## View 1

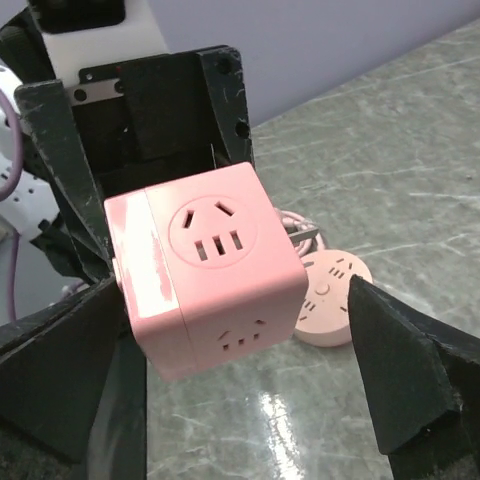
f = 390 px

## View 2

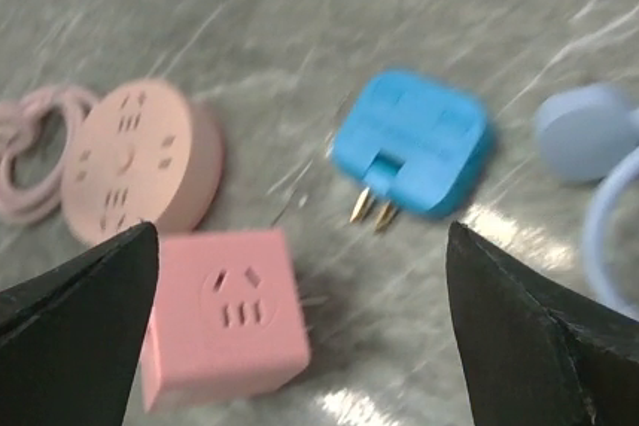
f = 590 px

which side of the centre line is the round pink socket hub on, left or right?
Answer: left
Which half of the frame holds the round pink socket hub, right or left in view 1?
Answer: right
